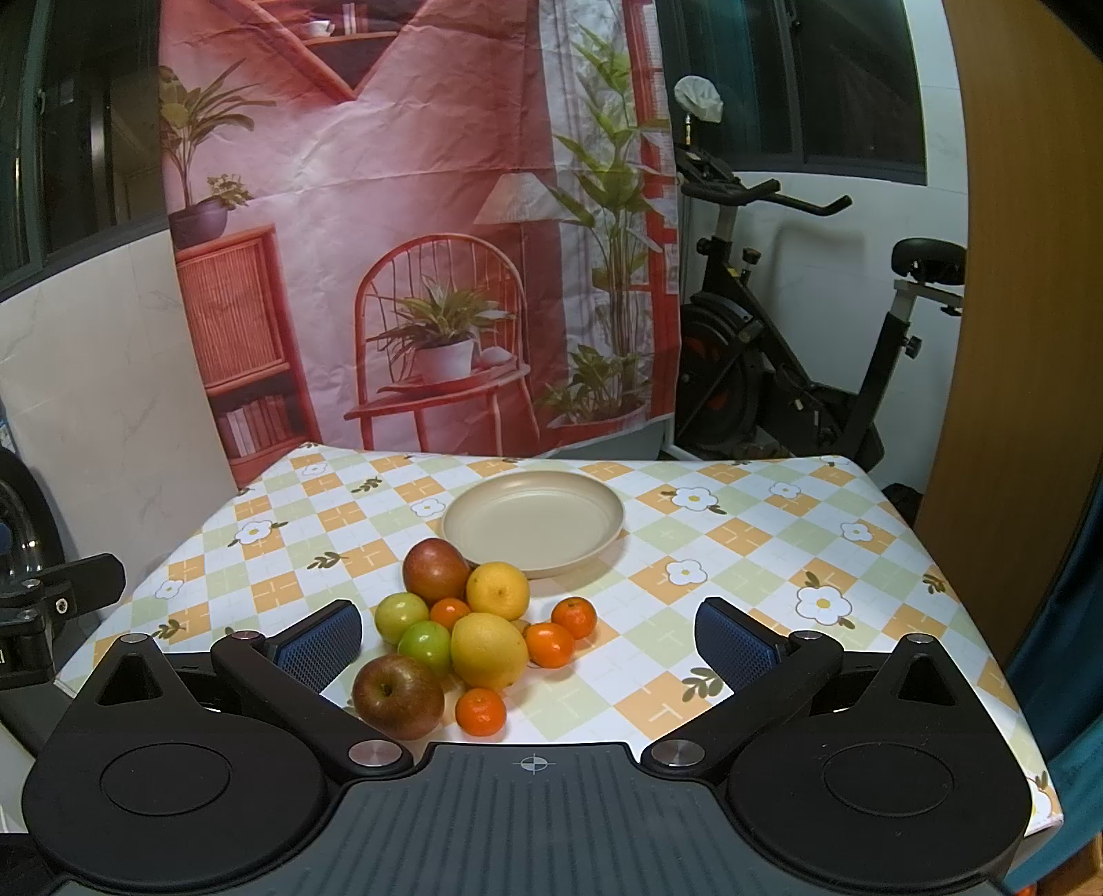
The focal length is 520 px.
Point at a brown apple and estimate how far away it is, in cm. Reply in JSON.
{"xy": [434, 571], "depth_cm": 43.5}
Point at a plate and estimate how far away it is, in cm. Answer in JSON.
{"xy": [542, 521], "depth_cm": 57.8}
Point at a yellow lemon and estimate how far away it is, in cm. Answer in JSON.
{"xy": [496, 589], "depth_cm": 41.3}
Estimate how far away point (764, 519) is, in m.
0.55
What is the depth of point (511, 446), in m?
1.32
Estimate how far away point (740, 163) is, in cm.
148.5
